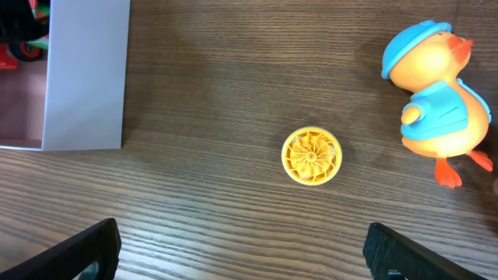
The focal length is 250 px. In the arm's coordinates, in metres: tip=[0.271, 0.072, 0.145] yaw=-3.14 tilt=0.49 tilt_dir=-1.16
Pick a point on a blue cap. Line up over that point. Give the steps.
Blue cap: pixel (417, 32)
Going straight down, the gripper lands at: (280, 177)
Offset right in the picture ~ 0.104 m
Offset up in the picture ~ 0.117 m
Picture right, in the arm's axes = (cos(yaw), sin(yaw)) = (cos(-3.14), sin(-3.14)) = (-1.000, -0.002)
Picture up, in the arm's axes = (-sin(yaw), cos(yaw)) = (0.002, -1.000)
Move = offset right * picture right + offset up * picture up = 0.104 * (-1.000, -0.002) + 0.117 * (0.002, -1.000) = (-0.104, -0.117) m
New position = tip + move = (0.271, 0.072) + (-0.104, -0.117) = (0.167, -0.045) m
Distance to move = sqrt((-0.104)**2 + (-0.117)**2) = 0.157 m
Lined up before the move (within 0.02 m)? 0.157 >= 0.02, so no
